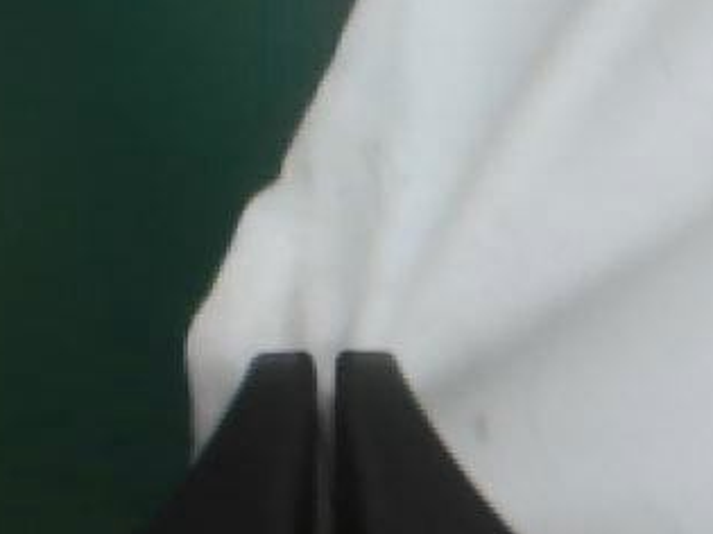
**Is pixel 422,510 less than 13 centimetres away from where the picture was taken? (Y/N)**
Y

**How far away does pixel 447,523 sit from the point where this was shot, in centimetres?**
approximately 8.7 centimetres

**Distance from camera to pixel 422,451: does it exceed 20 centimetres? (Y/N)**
N

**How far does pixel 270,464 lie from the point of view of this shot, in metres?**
approximately 0.096 metres

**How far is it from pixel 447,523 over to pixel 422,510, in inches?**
approximately 0.1 inches

